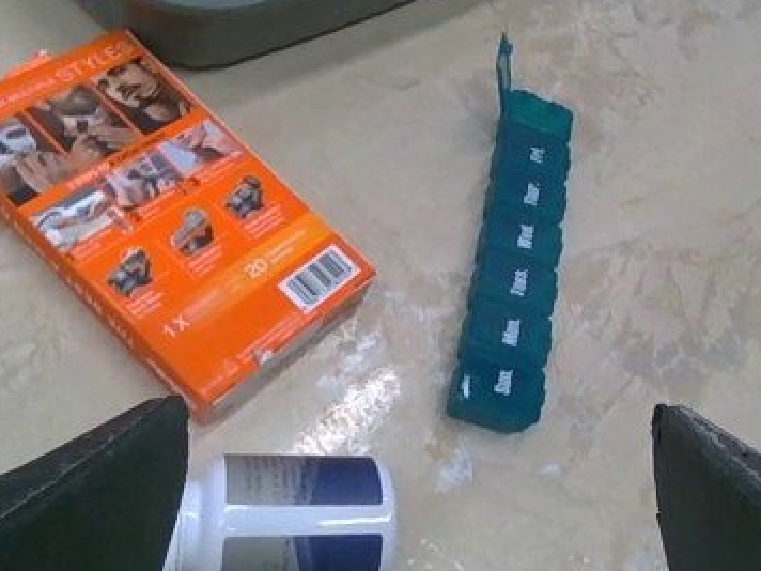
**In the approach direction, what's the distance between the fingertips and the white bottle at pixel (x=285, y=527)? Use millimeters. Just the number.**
48

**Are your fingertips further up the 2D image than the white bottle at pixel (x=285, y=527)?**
yes

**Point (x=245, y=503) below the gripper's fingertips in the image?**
yes

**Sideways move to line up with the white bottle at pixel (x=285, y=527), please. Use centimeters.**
5.2 left

